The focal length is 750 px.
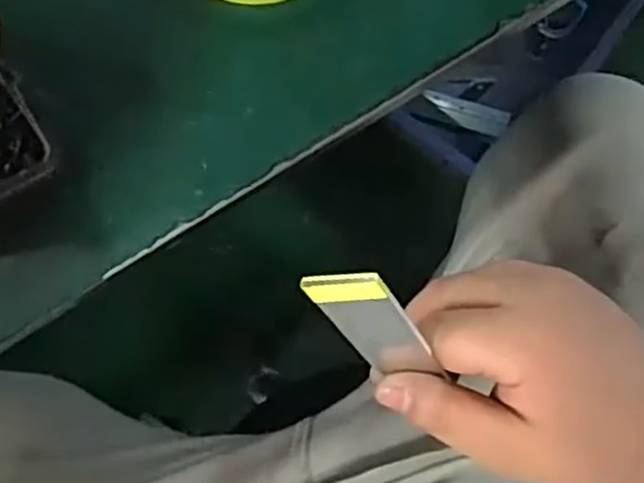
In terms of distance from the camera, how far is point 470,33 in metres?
0.35

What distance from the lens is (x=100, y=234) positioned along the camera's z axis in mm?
363

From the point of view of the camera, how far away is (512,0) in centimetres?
34.7

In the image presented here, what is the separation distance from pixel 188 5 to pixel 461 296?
18.8 cm

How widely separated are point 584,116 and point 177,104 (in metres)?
0.30

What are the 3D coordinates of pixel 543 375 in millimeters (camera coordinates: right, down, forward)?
(82, 50, 274)

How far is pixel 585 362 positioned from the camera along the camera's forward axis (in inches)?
10.62

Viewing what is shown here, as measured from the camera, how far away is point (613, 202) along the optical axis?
0.48 m

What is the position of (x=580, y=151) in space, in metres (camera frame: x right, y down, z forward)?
(0.184, -0.063, 0.511)

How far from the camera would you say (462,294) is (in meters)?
0.30

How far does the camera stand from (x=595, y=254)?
0.46 meters

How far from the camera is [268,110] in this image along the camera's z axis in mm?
352

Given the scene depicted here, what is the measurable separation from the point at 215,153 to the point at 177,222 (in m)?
0.04

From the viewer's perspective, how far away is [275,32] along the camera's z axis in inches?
14.04

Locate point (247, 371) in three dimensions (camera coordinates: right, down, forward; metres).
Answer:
(-0.092, 0.168, 1.017)
